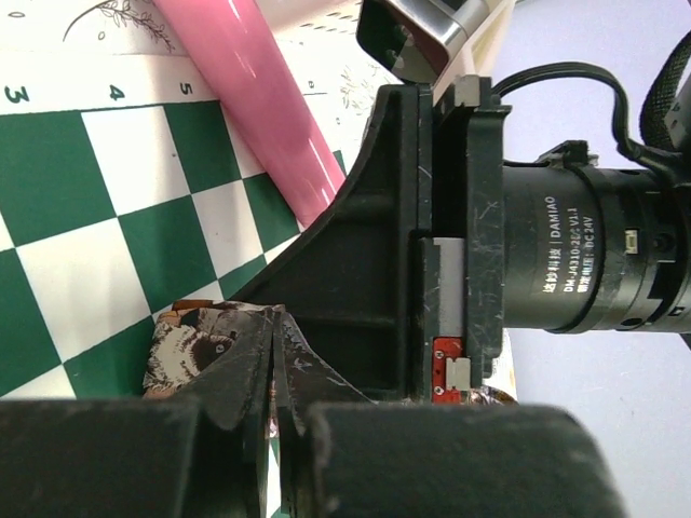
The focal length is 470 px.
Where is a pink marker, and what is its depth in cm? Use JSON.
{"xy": [220, 27], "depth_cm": 17.7}
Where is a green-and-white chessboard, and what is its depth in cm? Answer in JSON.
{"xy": [49, 199], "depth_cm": 14.2}
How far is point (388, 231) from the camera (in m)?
0.153
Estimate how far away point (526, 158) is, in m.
0.709
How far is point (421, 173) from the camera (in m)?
0.145
